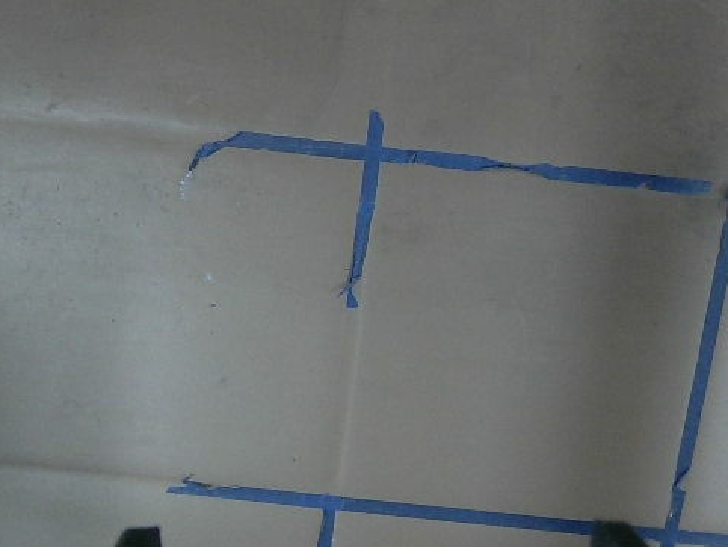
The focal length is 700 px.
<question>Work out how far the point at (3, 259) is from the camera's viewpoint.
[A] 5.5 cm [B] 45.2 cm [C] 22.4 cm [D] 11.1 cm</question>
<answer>[B]</answer>
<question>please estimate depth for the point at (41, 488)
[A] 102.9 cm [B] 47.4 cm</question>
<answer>[B]</answer>
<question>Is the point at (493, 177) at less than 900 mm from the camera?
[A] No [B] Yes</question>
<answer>[B]</answer>
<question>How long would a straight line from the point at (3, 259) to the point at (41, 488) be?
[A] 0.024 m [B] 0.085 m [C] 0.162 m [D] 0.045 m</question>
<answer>[C]</answer>
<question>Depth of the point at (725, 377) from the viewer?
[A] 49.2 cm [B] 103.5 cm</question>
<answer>[A]</answer>
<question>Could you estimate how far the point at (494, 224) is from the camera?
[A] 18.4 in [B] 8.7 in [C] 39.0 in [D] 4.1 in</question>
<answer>[A]</answer>
